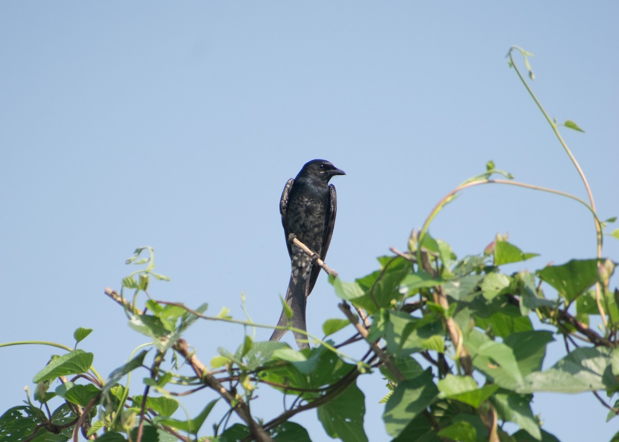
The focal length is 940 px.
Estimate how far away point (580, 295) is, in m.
0.585
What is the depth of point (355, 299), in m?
0.592
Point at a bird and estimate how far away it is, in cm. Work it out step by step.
Pixel: (310, 230)
Opposite edges: (299, 347), (318, 160)
Size in pixels = √((318 - 299)² + (347 - 160)²) = 188 px
Actual size ≈ 26.5 cm
Distance from the camera = focal length · actual size / size in pixels = 940 · 26.5 / 188 = 132.5 cm
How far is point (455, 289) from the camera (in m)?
0.576
